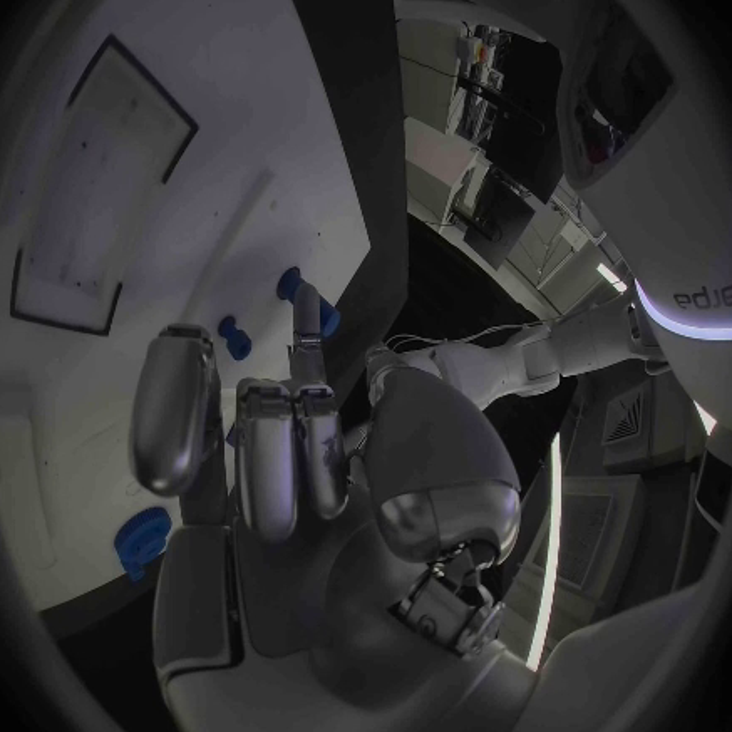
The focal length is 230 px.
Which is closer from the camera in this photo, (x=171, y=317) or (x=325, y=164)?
(x=171, y=317)

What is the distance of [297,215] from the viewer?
4.78 inches

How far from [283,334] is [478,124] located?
2.967 meters

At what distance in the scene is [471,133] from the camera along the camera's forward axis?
181.0 centimetres

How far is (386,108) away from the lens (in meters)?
0.133

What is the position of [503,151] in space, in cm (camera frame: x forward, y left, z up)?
(75.0, -65.1, 77.8)

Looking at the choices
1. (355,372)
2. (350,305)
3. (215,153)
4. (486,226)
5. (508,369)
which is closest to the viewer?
(215,153)

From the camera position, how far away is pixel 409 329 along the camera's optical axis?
49.22 inches

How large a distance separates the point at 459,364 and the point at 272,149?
0.363 m

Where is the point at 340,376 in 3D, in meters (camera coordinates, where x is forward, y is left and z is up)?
(0.444, 0.050, -0.016)

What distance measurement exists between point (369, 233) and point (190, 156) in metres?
0.192

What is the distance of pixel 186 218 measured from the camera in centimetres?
6.9

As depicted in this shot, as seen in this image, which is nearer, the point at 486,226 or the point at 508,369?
the point at 508,369

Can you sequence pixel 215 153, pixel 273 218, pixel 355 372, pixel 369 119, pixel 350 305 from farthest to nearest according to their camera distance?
pixel 355 372 > pixel 350 305 > pixel 369 119 > pixel 273 218 > pixel 215 153

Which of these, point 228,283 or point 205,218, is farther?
point 228,283

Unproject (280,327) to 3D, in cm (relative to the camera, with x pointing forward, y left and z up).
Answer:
(17.1, 6.8, 2.5)

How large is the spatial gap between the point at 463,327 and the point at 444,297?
0.181m

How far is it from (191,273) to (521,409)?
62.14 inches

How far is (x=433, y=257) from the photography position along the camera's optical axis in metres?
1.328

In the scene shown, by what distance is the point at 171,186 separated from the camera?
0.182ft

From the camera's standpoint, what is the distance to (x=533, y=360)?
0.395 meters

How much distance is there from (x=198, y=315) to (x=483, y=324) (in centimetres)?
140.0

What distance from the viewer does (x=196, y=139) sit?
0.053 metres
